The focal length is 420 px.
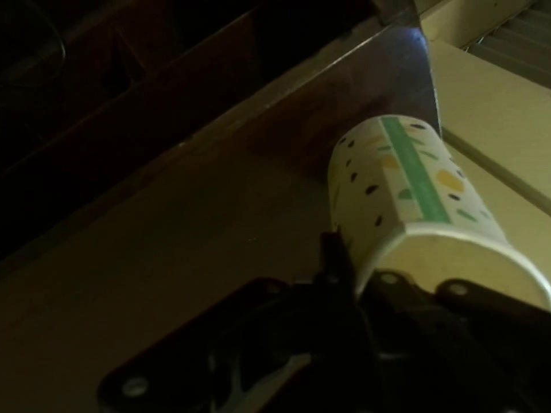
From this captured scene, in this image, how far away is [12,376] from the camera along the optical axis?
8.77 inches

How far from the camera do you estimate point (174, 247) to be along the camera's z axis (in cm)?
21.5

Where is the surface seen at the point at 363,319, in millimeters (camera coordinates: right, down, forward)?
(21, 27, 100)

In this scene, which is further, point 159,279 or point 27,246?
point 159,279

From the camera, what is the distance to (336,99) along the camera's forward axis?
0.651 feet

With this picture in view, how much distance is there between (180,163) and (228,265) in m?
0.08

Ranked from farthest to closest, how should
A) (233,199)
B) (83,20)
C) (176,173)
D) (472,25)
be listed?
(472,25) → (83,20) → (233,199) → (176,173)

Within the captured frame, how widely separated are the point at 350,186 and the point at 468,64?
48.1 cm

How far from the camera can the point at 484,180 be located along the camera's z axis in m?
0.45

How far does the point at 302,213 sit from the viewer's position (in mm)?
237

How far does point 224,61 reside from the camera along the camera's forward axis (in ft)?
0.94

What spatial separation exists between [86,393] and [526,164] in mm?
444

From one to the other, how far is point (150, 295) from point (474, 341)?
176 mm

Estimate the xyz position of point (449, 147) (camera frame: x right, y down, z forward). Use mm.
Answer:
(201, -69, 493)

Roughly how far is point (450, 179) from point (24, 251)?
0.18m

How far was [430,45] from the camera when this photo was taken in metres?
0.61

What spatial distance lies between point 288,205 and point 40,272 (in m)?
0.12

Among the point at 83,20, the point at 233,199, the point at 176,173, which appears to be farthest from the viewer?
the point at 83,20

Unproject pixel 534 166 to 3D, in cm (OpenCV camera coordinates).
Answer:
(26.2, -4.0, 43.3)

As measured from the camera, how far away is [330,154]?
0.22m

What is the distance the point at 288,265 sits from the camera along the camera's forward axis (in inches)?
10.24

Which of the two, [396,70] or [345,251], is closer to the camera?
[345,251]

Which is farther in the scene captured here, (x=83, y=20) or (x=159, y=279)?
(x=83, y=20)
